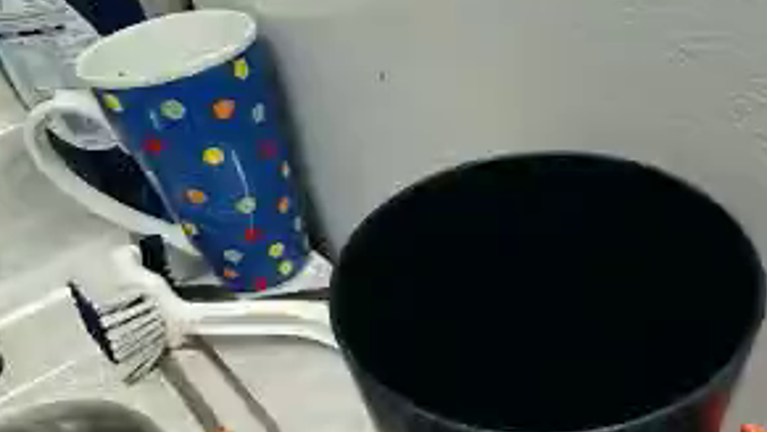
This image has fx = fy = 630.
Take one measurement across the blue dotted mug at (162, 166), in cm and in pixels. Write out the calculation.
Real size ≈ 12.5 cm
Edges: (66, 193), (284, 133)
Size in pixels = √((284 - 66)² + (193 - 133)²) = 226 px
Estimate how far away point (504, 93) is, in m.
0.211
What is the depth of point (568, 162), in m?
0.163
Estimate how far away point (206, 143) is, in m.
0.314
